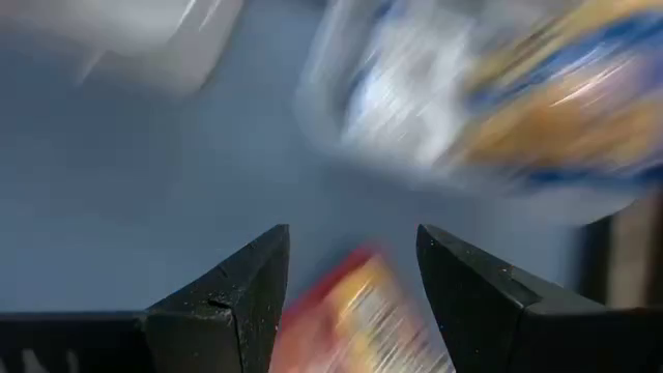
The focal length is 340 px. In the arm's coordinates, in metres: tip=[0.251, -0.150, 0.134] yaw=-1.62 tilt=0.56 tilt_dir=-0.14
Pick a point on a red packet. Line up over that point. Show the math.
Red packet: pixel (352, 300)
Spot straight below the gripper: (334, 248)
Error right in the picture ≈ 0.010 m
Error up in the picture ≈ -0.034 m
Picture right, in the arm's axes = (cos(yaw), sin(yaw)) = (cos(-1.62), sin(-1.62)) = (-0.049, -0.999)
Picture up, in the arm's axes = (-sin(yaw), cos(yaw)) = (0.999, -0.049)
Move = error right × picture right + error up × picture up = 0.010 × (-0.049, -0.999) + (-0.034) × (0.999, -0.049) = (-0.034, -0.008) m
New position = tip + move = (0.251, -0.150) + (-0.034, -0.008) = (0.217, -0.158) m
Length of the move = √((-0.034)² + (-0.008)²) = 0.035 m
Lined up already (within 0.02 m)? 0.035 ≥ 0.02, so no
